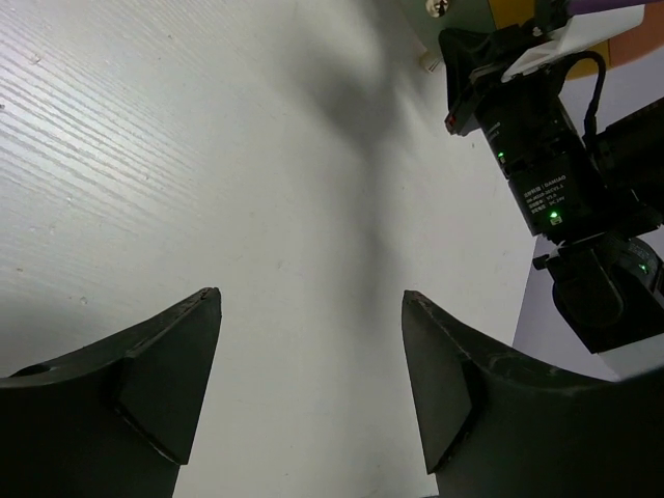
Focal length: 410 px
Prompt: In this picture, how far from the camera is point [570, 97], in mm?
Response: Roughly 747 mm.

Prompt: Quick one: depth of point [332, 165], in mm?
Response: Roughly 359 mm.

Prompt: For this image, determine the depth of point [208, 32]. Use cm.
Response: Roughly 25.9 cm.

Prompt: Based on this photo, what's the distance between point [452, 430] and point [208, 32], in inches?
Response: Roughly 10.6 in.

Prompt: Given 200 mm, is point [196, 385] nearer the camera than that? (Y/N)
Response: Y.

